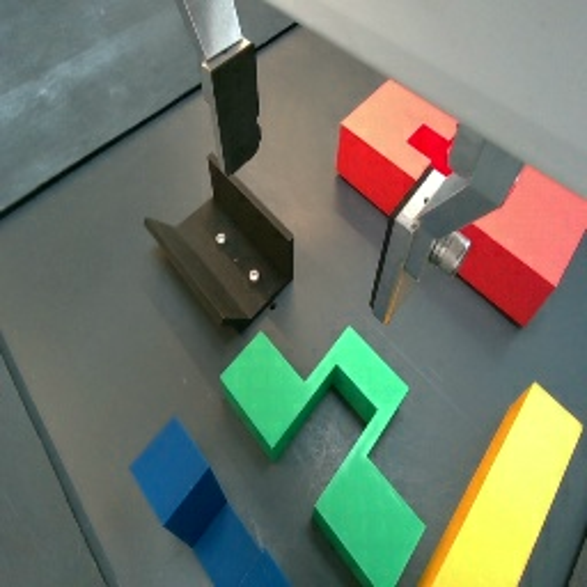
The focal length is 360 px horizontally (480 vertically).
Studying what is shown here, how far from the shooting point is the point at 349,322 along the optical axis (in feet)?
1.110

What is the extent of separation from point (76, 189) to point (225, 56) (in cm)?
34.8

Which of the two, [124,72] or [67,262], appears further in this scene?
[124,72]

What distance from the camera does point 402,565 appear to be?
0.743 feet

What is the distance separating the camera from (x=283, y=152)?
1.453 ft

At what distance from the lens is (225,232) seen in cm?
37.8

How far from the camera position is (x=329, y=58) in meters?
0.534

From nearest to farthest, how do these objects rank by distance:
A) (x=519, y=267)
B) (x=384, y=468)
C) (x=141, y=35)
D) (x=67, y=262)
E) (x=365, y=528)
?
(x=365, y=528) → (x=384, y=468) → (x=519, y=267) → (x=67, y=262) → (x=141, y=35)

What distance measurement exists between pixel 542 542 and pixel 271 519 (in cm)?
19.8

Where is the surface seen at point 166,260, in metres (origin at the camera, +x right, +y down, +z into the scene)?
(-0.125, -0.026, 0.370)

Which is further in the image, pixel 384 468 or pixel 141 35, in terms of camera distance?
pixel 141 35

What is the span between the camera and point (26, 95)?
1.315 feet

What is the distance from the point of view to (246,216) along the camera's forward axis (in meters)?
0.357

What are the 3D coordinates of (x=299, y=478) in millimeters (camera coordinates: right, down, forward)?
(10, 108, 278)

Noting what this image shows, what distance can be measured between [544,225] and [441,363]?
0.131m

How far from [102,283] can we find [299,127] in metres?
0.275

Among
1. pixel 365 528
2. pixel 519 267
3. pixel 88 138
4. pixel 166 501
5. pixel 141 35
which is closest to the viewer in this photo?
pixel 166 501

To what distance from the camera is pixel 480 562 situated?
0.221 meters

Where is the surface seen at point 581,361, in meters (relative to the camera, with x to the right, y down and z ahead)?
(0.267, 0.046, 0.322)

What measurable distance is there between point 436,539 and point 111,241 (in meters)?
0.366

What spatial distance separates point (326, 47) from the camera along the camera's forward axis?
1.795 feet

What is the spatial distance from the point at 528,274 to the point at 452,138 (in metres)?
0.132

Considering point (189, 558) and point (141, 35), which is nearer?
point (189, 558)
